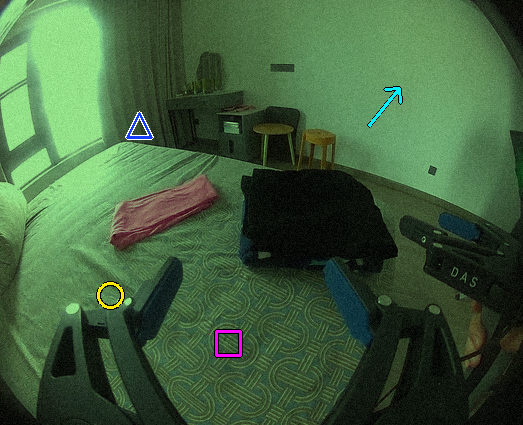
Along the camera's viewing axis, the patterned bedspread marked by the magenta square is 0.3 metres out.
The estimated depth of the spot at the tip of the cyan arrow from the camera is 1.2 metres.
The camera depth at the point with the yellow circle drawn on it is 0.3 metres.
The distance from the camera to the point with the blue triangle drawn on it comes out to 2.0 metres.
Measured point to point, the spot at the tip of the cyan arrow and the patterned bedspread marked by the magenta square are 2.1 metres apart.
